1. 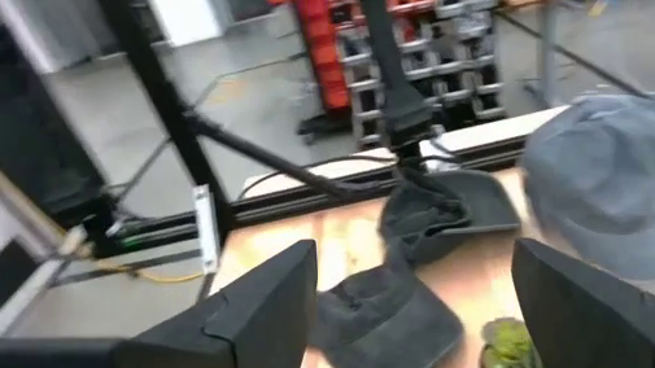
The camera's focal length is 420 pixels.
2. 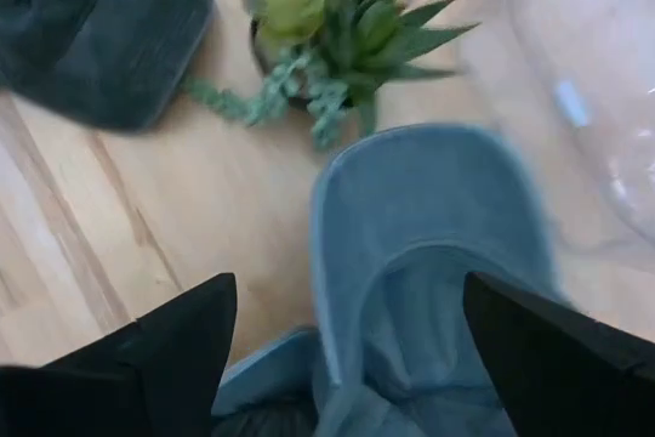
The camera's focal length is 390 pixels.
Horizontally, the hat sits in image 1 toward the right.
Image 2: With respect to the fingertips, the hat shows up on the left side of the frame.
